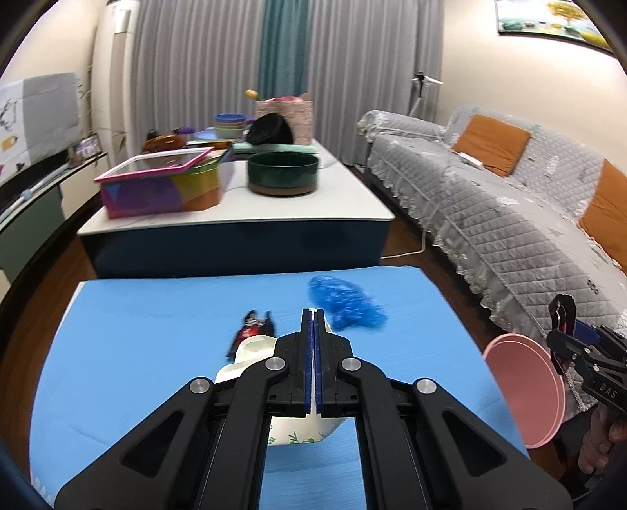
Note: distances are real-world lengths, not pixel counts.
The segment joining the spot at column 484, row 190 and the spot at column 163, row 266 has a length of 96.9 cm.
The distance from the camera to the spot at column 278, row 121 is 65.8 cm.
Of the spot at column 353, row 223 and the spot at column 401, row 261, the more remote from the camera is the spot at column 401, row 261.
